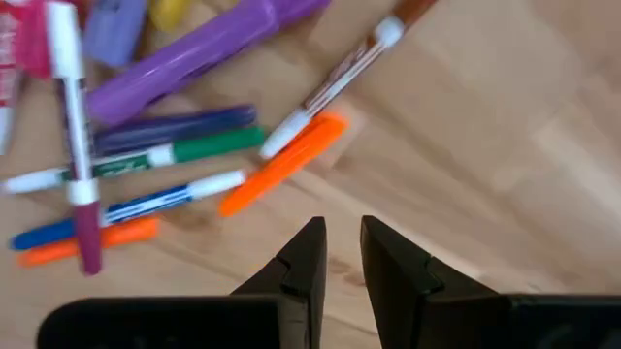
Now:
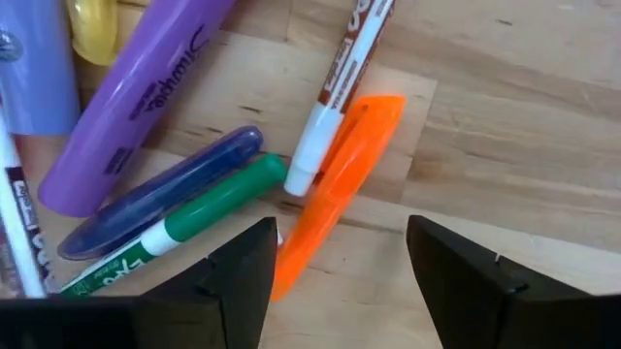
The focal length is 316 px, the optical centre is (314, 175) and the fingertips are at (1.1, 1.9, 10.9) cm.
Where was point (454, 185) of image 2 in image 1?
[357, 178]
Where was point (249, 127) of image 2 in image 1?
[251, 105]
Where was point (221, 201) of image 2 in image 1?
[215, 145]
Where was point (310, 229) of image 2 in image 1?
[264, 180]
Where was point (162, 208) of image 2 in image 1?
[172, 137]
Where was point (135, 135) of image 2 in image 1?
[177, 88]
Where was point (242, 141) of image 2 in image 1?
[242, 113]
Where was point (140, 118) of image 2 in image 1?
[183, 81]
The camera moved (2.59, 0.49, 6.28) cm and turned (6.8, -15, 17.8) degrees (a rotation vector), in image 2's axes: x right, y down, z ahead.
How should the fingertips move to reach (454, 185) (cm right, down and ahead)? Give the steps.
Match in image 1: (357, 178)
Lens distortion: small
Without the rotation = (357, 178) rotated by (-6.8, 15, -17.8) degrees = (451, 189)
Disparity in y = 189 − 185 = 4 px, too small to triangulate
Estimated depth ≈ 11.2 cm
Right of the camera = (x − centre x) × depth / focal length = (454 − 314) × 11.2 / 316 = 5.0 cm
Down from the camera = (y − centre y) × depth / focal length = (185 − 175) × 11.2 / 316 = 0.4 cm
From the fingertips = (right, down, depth) − fingertips = (5.0, 0.4, 11.2) − (1.1, 1.9, 10.9) = (3.9, -1.5, 0.3) cm
Between the fingers? maybe
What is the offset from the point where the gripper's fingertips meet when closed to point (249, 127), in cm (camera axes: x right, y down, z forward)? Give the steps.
Match in image 1: (251, 105)
Lens distortion: small
Without the rotation = (251, 105) rotated by (-6.8, 15, -17.8) degrees = (322, 153)
Disparity in x = 322 − 249 = 73 px
Pixels from centre = 322 − 314 = 8 px
Depth = (focal length × move right − pixels from centre × move ahead) / disparity = (316 × 2.59 − 8 × 6.28) / 73 = (818.44 − 50.24) / 73 = 768.2 / 73 = 10.5 cm
Right of the camera = (x − centre x) × depth / focal length = (249 − 314) × 10.5 / 316 = -2.2 cm
Down from the camera = (y − centre y) × depth / focal length = (127 − 175) × 10.5 / 316 = -1.6 cm
From the fingertips = (right, down, depth) − fingertips = (-2.2, -1.6, 10.5) − (1.1, 1.9, 10.9) = (-3.3, -3.5, -0.4) cm
Between the fingers? no
